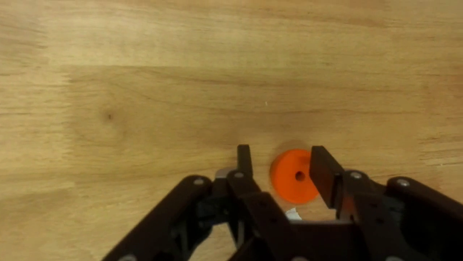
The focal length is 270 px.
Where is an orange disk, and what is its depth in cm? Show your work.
Location: (291, 181)
Endpoints: (287, 150), (298, 204)
Size in the image = sqrt((298 - 287)^2 + (204 - 150)^2) = 55 px
Physical size ≈ 3.7 cm
Distance from the camera = focal length * physical size / size in the image = 270 * 3.7 / 55 = 18.2 cm
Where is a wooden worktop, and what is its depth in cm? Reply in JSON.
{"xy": [181, 119], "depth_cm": 17.6}
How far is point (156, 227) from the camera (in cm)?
9.0
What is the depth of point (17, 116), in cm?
15.9
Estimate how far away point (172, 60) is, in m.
0.176
